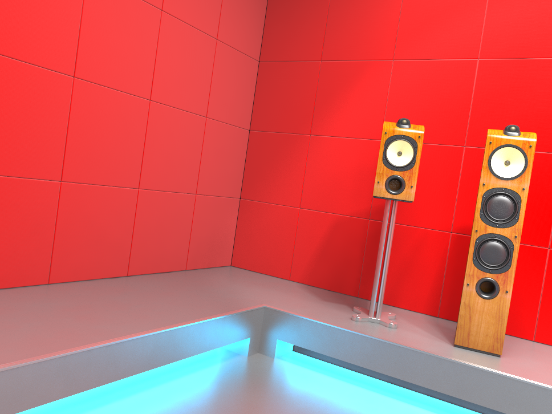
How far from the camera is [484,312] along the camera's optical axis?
7.57ft

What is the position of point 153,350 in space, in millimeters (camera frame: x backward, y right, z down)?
(-1944, -474, 553)

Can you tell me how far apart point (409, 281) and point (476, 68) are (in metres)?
1.29

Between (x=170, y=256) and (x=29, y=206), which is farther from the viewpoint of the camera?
(x=170, y=256)

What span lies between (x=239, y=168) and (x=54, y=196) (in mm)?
1490

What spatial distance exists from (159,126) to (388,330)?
1.68 m

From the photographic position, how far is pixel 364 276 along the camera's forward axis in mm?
3185

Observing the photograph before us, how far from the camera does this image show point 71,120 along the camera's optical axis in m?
2.41

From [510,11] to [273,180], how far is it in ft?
5.75

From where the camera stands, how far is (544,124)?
8.88ft

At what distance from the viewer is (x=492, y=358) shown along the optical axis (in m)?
2.25

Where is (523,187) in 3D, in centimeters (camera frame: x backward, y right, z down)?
(-226, 110, -8)

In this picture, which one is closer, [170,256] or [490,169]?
[490,169]

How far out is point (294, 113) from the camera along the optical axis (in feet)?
11.5

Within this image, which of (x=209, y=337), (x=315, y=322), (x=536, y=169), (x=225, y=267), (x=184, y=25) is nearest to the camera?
(x=209, y=337)

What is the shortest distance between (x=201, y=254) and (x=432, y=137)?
5.42 feet

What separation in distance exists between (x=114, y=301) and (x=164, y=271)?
819mm

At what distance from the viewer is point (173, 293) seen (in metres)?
2.61

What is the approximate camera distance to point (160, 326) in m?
2.02

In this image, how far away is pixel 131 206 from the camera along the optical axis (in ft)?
9.22

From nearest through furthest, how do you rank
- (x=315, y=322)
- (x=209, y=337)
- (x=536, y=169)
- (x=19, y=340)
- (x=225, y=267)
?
(x=19, y=340), (x=209, y=337), (x=315, y=322), (x=536, y=169), (x=225, y=267)

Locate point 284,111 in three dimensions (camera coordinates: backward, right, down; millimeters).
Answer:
(-3529, 61, -666)
